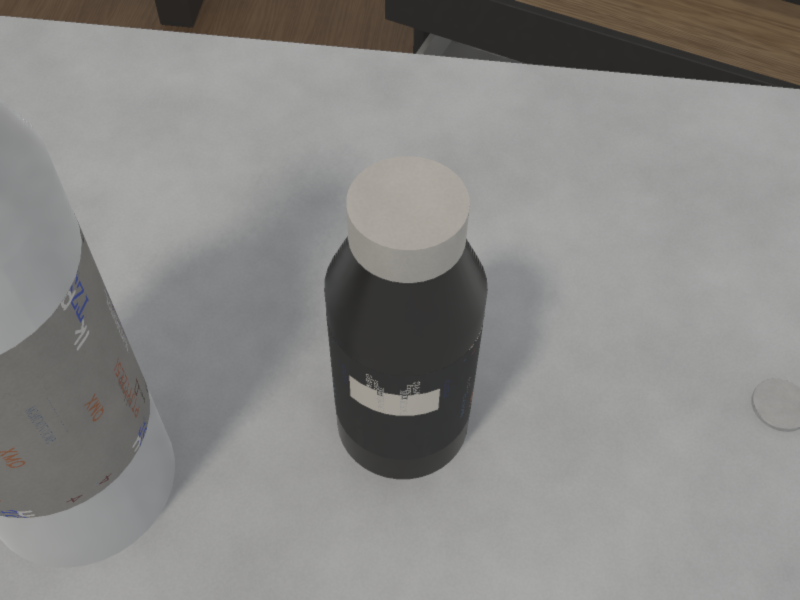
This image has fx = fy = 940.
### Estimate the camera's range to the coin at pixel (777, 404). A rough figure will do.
32 centimetres, roughly.

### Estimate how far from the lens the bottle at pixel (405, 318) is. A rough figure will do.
Maybe 24 centimetres.

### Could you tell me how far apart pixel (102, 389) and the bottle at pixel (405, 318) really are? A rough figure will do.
My estimate is 8 centimetres.

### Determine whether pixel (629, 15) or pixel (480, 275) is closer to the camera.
I'd say pixel (480, 275).

